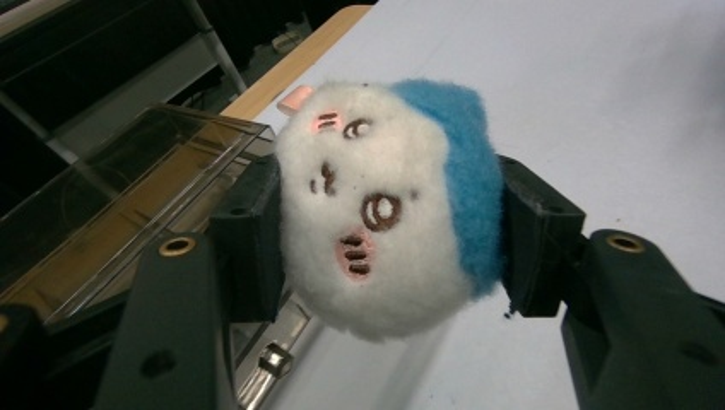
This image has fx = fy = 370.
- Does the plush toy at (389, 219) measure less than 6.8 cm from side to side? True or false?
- true
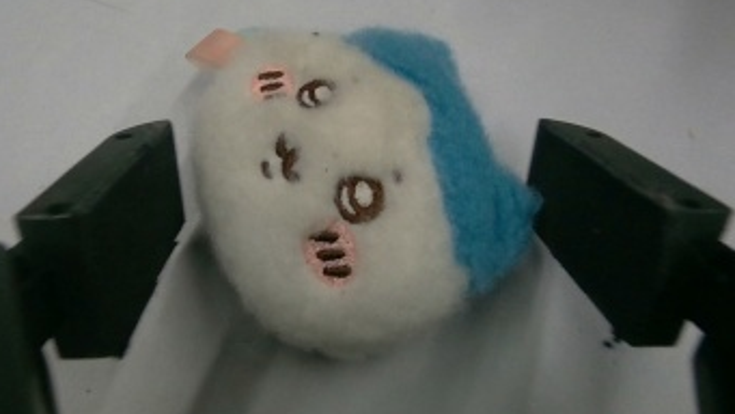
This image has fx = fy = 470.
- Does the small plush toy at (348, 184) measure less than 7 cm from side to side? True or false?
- true
